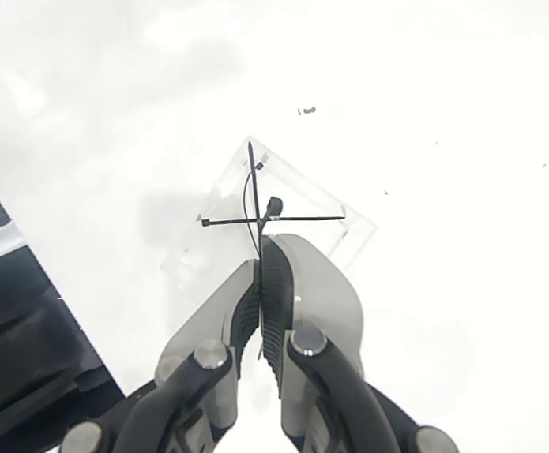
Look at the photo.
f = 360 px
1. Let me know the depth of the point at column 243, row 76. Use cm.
Looks like 24.6 cm.
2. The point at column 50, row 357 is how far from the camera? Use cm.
That's 58.4 cm.
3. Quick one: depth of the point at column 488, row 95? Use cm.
Maybe 25.6 cm.
